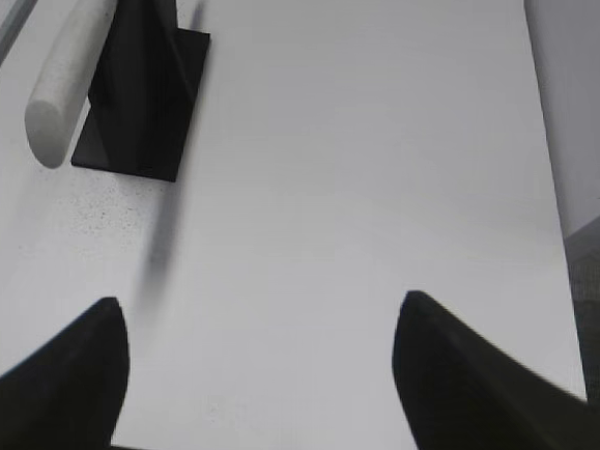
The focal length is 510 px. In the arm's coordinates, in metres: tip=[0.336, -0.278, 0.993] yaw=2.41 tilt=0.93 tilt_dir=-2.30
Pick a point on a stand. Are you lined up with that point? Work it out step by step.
Stand: at (144, 104)
Going straight down, the gripper lands at: (261, 444)
Error right in the image ≈ -0.083 m
Error up in the image ≈ 0.223 m
Image right, in the arm's axes = (cos(yaw), sin(yaw)) = (cos(2.41), sin(2.41)) = (-0.744, 0.668)
Image up, in the arm's axes = (-sin(yaw), cos(yaw)) = (-0.668, -0.744)
Move = error right × image right + error up × image up = -0.083 × (-0.744, 0.668) + 0.223 × (-0.668, -0.744) = (-0.087, -0.221) m
New position = tip + move = (0.336, -0.278) + (-0.087, -0.221) = (0.249, -0.499) m
Distance to move = √((-0.087)² + (-0.221)²) = 0.238 m
Lined up (within 0.02 m)? 0.238 ≥ 0.02, so no
